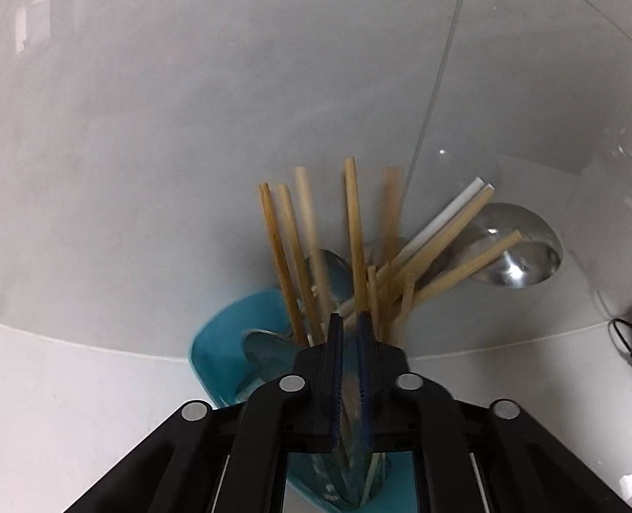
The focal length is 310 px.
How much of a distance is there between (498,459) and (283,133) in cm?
13.6

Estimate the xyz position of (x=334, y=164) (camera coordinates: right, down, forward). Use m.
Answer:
(0.008, -0.042, 0.138)

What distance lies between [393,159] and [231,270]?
0.382 ft

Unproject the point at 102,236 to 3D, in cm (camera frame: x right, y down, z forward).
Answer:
(-13.5, -1.2, 16.2)

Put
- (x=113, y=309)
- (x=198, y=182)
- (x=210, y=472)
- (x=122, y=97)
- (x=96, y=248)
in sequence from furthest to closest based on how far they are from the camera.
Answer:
1. (x=113, y=309)
2. (x=96, y=248)
3. (x=198, y=182)
4. (x=122, y=97)
5. (x=210, y=472)

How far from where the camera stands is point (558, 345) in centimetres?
32.0

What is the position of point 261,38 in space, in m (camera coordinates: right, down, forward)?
(-0.023, -0.081, 0.095)

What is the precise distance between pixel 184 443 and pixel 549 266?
0.156 metres

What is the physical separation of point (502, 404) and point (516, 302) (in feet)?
0.748

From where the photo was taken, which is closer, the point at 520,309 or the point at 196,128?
the point at 196,128

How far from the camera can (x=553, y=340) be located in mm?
326

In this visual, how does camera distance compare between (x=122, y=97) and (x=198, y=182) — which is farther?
(x=198, y=182)

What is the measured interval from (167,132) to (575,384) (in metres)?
0.489

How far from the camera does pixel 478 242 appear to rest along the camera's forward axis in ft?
0.410

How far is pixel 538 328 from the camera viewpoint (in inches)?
11.80

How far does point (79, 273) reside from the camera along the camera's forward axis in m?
0.186

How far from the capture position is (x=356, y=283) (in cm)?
14.0

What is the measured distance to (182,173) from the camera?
13.7 centimetres

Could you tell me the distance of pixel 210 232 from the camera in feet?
0.545

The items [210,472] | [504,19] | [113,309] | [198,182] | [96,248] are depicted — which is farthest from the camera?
[113,309]

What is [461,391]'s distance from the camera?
11.15 inches

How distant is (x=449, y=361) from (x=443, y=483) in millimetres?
301

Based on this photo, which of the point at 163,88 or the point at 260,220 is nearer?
the point at 163,88
